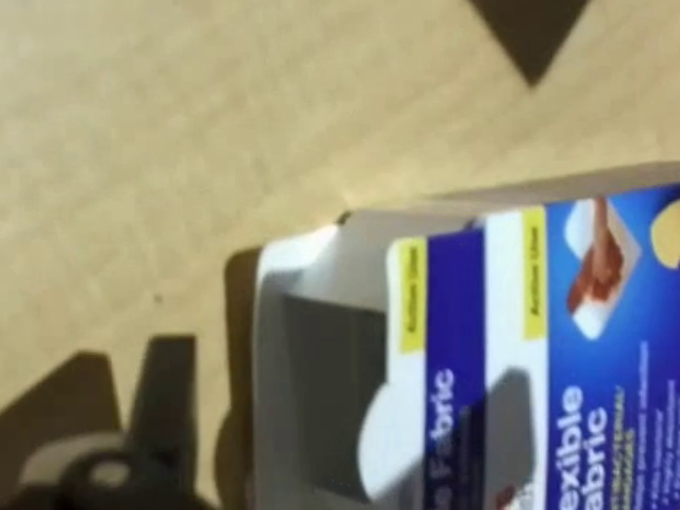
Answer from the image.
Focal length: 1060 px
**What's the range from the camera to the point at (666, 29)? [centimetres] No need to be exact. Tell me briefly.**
I'd say 26 cm.

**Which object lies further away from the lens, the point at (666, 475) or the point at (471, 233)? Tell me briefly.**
The point at (666, 475), I'd say.

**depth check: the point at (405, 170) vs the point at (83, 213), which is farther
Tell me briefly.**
Probably the point at (405, 170).

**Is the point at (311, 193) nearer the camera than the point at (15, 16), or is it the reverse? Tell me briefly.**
The point at (15, 16), by the look of it.

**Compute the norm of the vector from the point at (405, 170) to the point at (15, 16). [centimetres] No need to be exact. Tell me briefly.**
Roughly 9 cm.

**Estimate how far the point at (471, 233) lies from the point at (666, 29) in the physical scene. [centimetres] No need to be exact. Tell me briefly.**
12 cm

